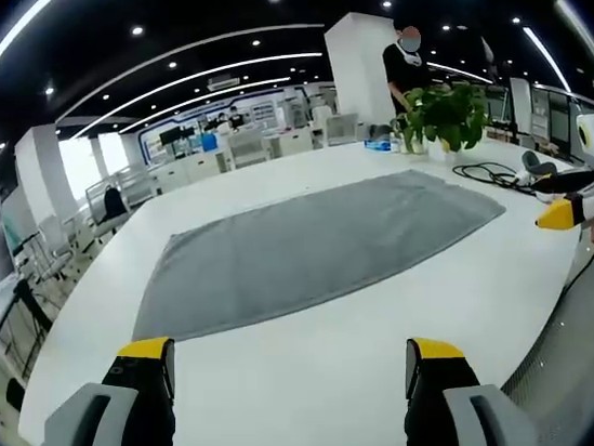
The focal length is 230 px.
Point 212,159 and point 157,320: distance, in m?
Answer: Roughly 2.579 m.
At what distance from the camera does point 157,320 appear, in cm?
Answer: Roughly 25.7 cm.
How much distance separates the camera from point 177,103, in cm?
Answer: Roughly 557.9 cm.
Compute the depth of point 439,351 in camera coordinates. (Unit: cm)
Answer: Roughly 7.6 cm.
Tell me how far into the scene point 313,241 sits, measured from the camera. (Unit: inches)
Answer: Roughly 14.6 in.
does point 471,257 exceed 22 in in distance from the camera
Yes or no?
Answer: No.
